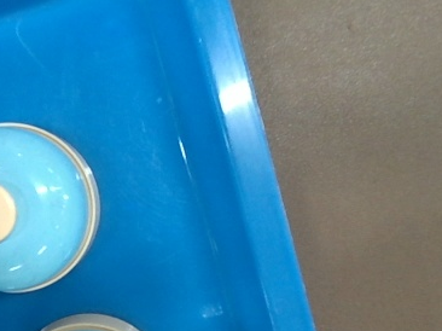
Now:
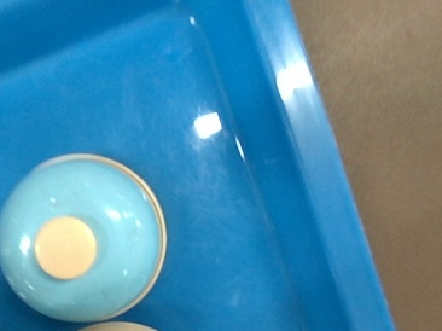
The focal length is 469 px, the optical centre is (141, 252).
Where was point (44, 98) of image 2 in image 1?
out of view
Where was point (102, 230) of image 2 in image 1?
[22, 197]
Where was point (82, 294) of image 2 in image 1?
[2, 262]
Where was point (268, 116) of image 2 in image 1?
[202, 96]
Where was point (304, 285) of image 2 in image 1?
[232, 268]
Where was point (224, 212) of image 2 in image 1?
[158, 191]
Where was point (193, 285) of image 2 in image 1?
[125, 263]
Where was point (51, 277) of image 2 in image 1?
out of view
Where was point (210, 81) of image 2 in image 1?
[151, 59]
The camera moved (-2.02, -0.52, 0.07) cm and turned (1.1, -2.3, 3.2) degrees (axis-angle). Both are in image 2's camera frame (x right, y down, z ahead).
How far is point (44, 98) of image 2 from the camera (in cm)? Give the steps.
In image 1: out of view, so can't triangulate
Estimated depth ≈ 18.7 cm
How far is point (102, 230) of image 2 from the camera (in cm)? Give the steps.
In image 1: (22, 197)
Lens distortion: small
With the camera's turn undone = (22, 197) rotated by (-1.1, 2.3, -3.2) degrees = (39, 213)
Parallax in x = 39 - 102 = -63 px
Pixels from centre = 39 - 141 = -102 px
Depth = (focal length × move right - pixels from centre × move ahead) / parallax = (469 × (-2.02) - (-102) × 0.07) / (-63) = (-947.38 - (-7.14)) / (-63) = -940.24 / (-63) = 14.9 cm
